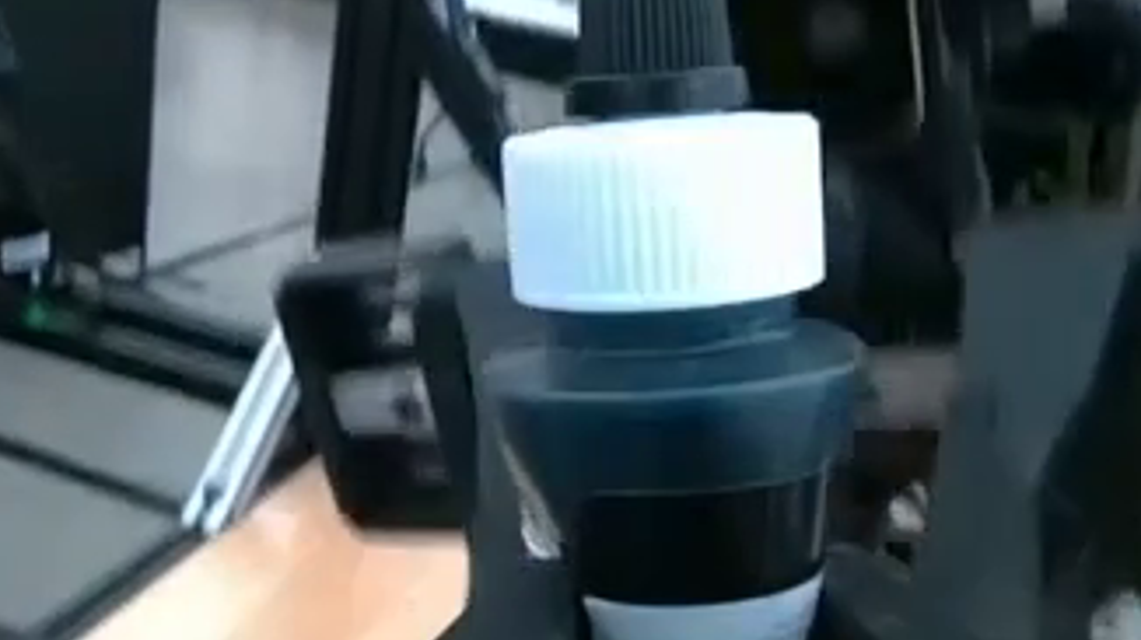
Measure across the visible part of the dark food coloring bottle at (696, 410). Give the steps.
Physical size ~ 2.8 cm
Endpoints: (498, 412), (848, 410)
Size in the image = sqrt((848 - 498)**2 + (412 - 410)**2) = 350 px
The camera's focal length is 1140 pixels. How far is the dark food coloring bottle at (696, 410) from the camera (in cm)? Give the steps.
Distance from the camera = focal length * physical size / size in the image = 1140 * 2.8 / 350 = 9.1 cm
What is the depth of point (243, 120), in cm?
372.0
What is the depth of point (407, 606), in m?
0.489
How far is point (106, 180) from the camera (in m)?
3.000
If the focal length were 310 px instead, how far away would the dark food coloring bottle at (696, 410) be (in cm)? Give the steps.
Distance from the camera = focal length * physical size / size in the image = 310 * 2.8 / 350 = 2.5 cm
